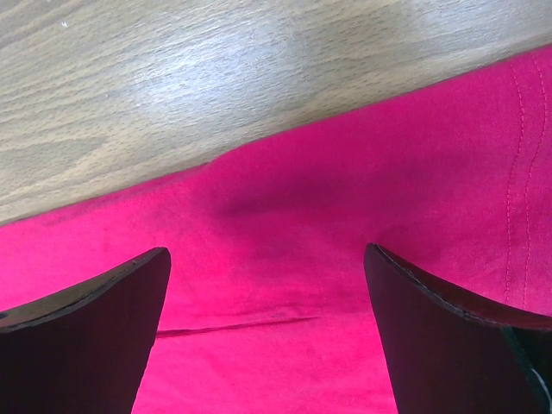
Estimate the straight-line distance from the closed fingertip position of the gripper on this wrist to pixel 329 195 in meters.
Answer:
0.040

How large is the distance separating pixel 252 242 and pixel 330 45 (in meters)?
0.102

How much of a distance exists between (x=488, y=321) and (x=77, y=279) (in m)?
0.243

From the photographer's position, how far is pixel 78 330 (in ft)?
0.269

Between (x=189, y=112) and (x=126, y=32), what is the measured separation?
43mm

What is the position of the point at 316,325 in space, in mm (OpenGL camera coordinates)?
(22, -68, -198)

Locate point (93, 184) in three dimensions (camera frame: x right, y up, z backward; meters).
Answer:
(-0.105, 0.014, -0.193)

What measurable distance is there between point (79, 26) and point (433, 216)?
18.3cm

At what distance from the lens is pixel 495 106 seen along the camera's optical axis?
128 mm

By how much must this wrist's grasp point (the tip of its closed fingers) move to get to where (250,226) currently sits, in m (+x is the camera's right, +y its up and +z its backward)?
(-0.009, 0.010, -0.028)

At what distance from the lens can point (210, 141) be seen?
0.164 metres

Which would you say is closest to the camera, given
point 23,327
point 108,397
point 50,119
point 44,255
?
point 23,327

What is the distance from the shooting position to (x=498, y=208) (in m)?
0.144

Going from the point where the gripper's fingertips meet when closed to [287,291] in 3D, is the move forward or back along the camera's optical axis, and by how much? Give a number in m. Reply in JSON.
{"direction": "forward", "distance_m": 0.043}

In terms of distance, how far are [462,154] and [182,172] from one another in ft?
0.427

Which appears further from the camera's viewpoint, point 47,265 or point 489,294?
point 47,265

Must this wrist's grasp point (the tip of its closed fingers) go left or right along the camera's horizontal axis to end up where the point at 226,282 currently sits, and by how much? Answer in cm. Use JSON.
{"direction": "left", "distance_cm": 2.5}

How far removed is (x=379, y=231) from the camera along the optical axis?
0.532ft

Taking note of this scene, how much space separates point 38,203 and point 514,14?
257 millimetres

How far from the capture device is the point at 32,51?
0.166m

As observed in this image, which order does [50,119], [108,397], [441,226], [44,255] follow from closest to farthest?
1. [108,397]
2. [441,226]
3. [50,119]
4. [44,255]

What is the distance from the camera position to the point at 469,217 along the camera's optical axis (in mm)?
149

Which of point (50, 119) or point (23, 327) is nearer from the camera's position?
point (23, 327)

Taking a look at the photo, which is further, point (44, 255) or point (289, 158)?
point (44, 255)

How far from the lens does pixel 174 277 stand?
206 millimetres

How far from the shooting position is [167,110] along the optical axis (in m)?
0.163

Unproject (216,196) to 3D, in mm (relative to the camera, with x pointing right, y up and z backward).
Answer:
(-31, 7, -173)
